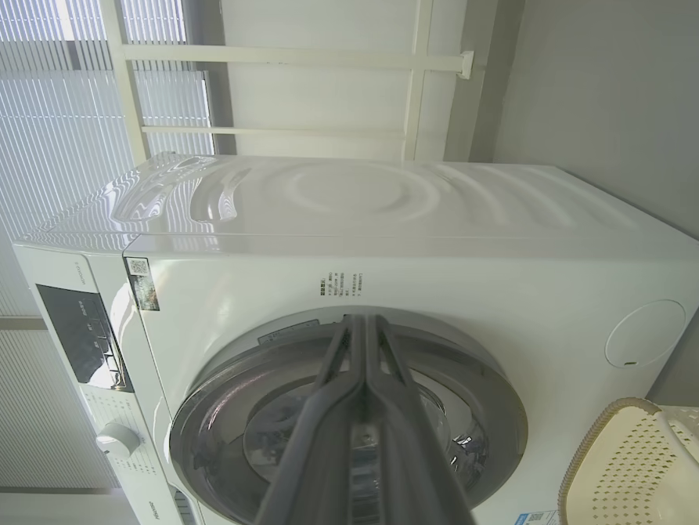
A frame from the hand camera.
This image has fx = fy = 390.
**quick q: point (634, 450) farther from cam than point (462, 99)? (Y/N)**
N.

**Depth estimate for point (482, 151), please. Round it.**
114 centimeters.

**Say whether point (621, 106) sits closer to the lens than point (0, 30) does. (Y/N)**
Y.

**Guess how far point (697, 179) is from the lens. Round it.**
50 centimeters.

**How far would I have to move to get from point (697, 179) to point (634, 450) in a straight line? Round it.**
37 centimeters.

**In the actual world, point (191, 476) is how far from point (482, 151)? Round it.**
107 centimeters.

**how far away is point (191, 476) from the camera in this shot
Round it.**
50 centimeters.

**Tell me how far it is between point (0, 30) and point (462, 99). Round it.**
147 centimeters.

